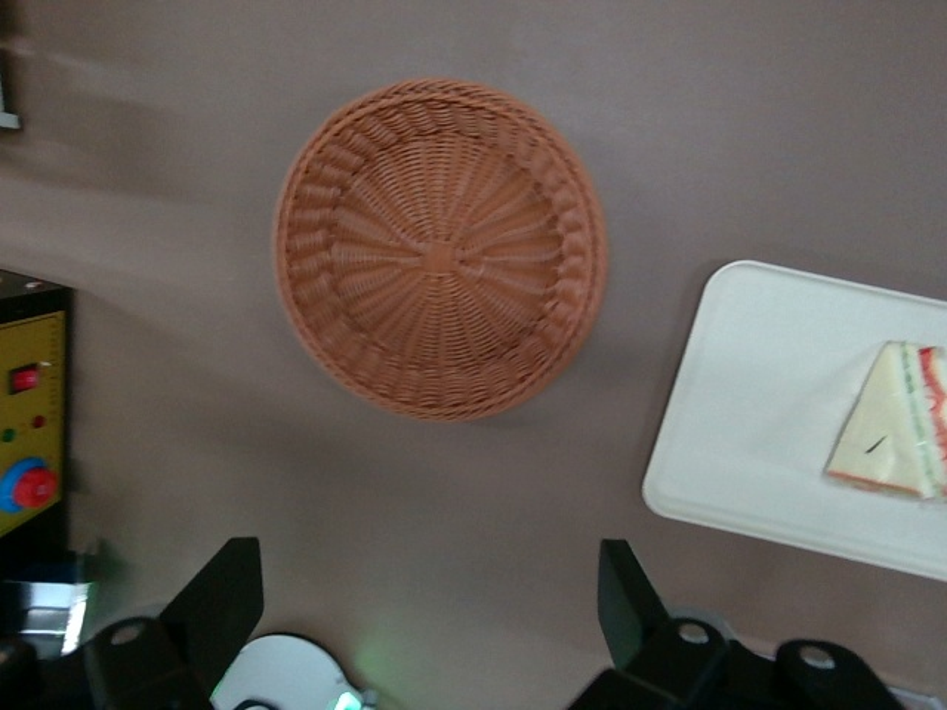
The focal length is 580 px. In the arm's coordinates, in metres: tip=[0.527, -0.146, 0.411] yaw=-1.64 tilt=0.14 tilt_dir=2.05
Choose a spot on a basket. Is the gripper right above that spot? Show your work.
Basket: at (441, 232)
Spot straight below the gripper: (513, 318)
Offset right in the picture ≈ -0.066 m
Offset up in the picture ≈ 0.080 m
Picture right, in the arm's axes = (cos(yaw), sin(yaw)) = (cos(-1.64), sin(-1.64)) = (-0.069, -0.998)
Picture up, in the arm's axes = (-sin(yaw), cos(yaw)) = (0.998, -0.069)
Move = offset right · picture right + offset up · picture up = -0.066 · (-0.069, -0.998) + 0.080 · (0.998, -0.069) = (0.084, 0.060) m
New position = tip + move = (0.527, -0.146) + (0.084, 0.060) = (0.611, -0.086) m
Distance to move = √(0.084² + 0.060²) = 0.103 m
Lined up (within 0.02 m)? 0.103 ≥ 0.02, so no
